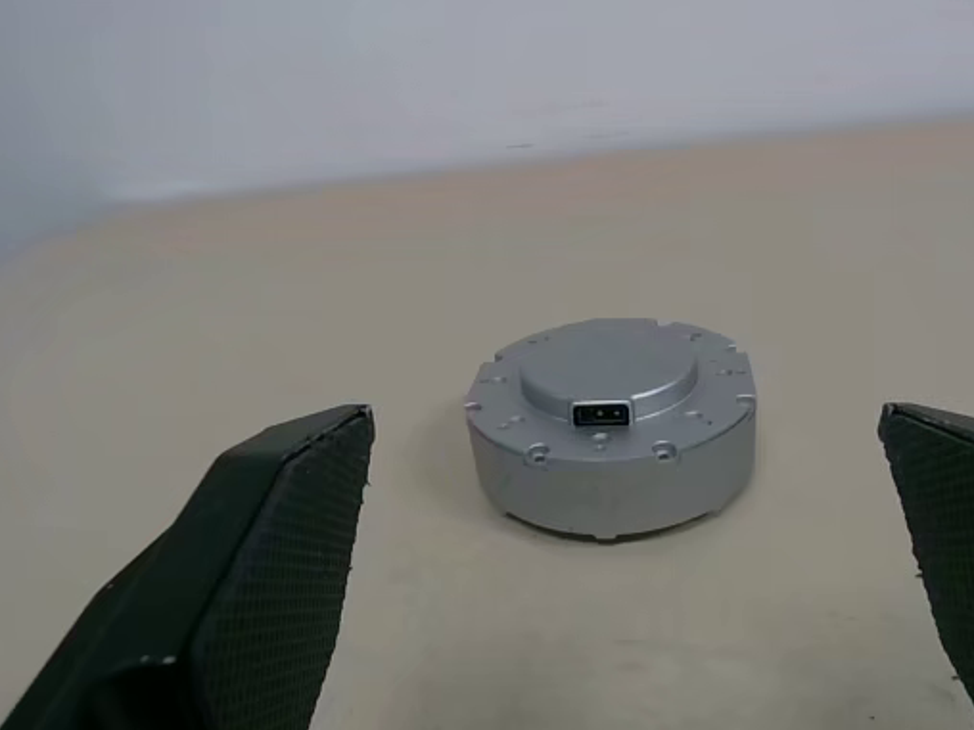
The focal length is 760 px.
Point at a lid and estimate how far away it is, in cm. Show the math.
Location: (602, 372)
Endpoints: (468, 430), (756, 430)
Apparent size = 756 - 468 = 288 px
Physical size: about 8.2 cm
Distance = focal length * physical size / apparent size = 760 * 8.2 / 288 = 21.6 cm
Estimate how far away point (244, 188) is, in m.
0.595
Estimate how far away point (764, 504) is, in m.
0.217
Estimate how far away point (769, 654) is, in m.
0.170
